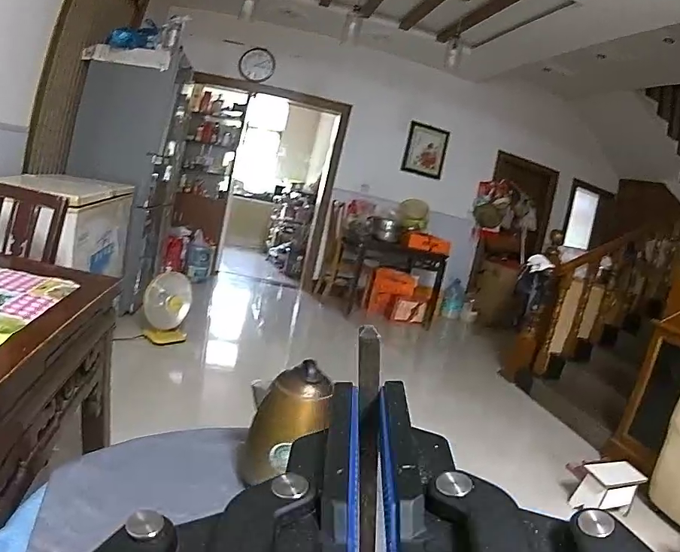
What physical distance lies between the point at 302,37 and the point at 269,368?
3.485 meters

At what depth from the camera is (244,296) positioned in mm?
4073

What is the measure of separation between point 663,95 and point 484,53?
2.294 m

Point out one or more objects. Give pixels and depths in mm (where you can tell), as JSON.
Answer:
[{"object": "metal chopstick", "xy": [365, 513]}, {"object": "glossy pale tiled floor", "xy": [241, 332], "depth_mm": 3176}]

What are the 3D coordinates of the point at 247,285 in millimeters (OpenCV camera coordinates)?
(-907, 93, 4493)

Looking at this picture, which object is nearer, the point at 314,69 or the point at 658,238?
the point at 658,238

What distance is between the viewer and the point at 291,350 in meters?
3.095

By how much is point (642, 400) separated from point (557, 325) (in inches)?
46.22

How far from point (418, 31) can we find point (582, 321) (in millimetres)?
2987

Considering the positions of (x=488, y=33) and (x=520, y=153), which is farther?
(x=520, y=153)

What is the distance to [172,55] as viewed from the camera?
261.8 centimetres

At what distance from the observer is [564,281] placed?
10.252 feet

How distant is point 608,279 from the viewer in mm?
3271

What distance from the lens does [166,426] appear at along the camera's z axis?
1804 mm

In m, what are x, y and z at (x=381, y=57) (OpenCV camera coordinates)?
(0.434, -2.365, 4.599)

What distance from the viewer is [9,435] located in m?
0.469

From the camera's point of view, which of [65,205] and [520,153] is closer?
[65,205]

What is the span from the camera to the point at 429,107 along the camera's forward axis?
4.828 meters
